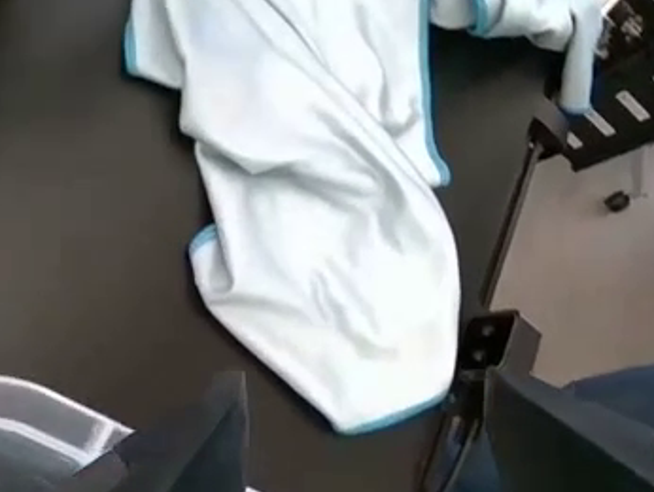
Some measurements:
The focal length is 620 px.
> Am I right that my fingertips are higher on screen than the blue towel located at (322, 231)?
nope
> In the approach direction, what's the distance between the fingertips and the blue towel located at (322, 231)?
25.1 cm
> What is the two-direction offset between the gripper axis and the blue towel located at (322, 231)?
left by 0.3 cm; down by 3.1 cm
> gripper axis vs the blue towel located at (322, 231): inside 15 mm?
nope
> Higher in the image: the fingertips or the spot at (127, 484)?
the fingertips
